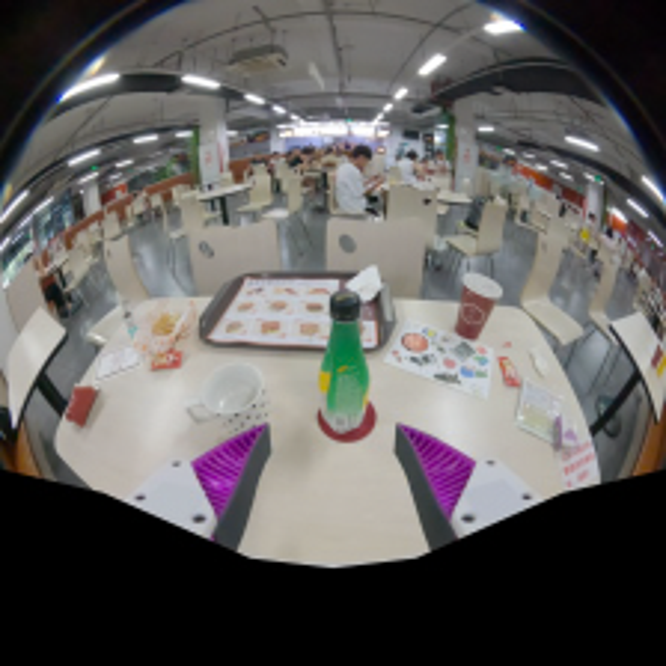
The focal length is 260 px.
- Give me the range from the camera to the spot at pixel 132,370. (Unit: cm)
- Roughly 44.3 cm from the viewpoint.
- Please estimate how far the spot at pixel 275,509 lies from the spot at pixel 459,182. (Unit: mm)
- roughly 7151 mm
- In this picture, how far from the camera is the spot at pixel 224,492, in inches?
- Somewhere near 3.1 in.
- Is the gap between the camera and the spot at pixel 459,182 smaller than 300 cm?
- no
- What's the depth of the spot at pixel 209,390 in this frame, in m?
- It's 0.344 m away.
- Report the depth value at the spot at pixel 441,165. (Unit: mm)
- That's 4111 mm.
